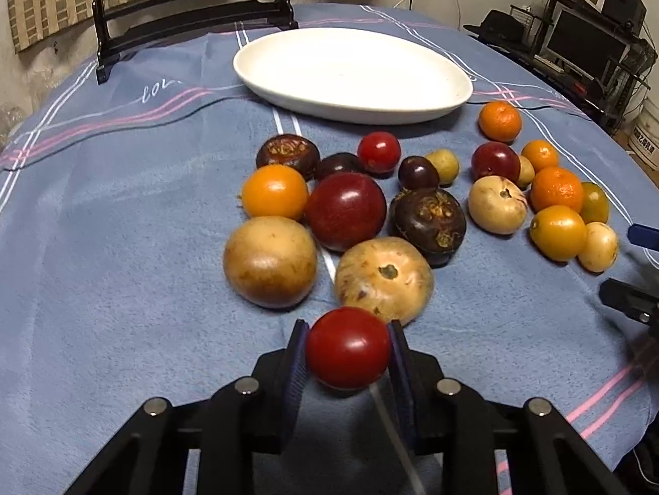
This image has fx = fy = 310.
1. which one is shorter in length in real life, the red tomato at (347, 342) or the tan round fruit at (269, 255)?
the red tomato
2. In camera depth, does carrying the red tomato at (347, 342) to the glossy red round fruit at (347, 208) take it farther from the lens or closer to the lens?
farther
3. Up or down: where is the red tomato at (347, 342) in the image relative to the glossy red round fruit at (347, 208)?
down
